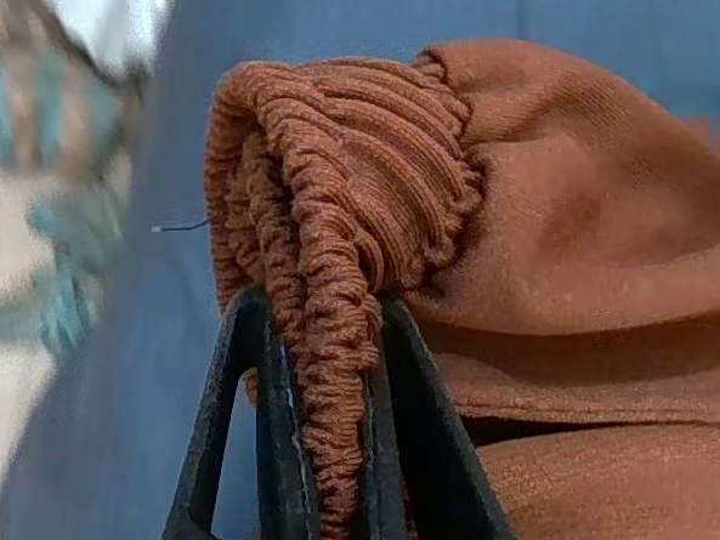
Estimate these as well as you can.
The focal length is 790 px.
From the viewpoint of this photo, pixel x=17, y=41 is 0.851 m away.
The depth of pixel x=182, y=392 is 0.257 m.
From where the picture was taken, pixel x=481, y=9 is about 0.360 m away.
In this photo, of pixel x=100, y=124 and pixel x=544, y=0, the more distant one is pixel x=100, y=124.
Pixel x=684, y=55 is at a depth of 0.373 m.
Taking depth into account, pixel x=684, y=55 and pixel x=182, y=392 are 0.264 m apart.
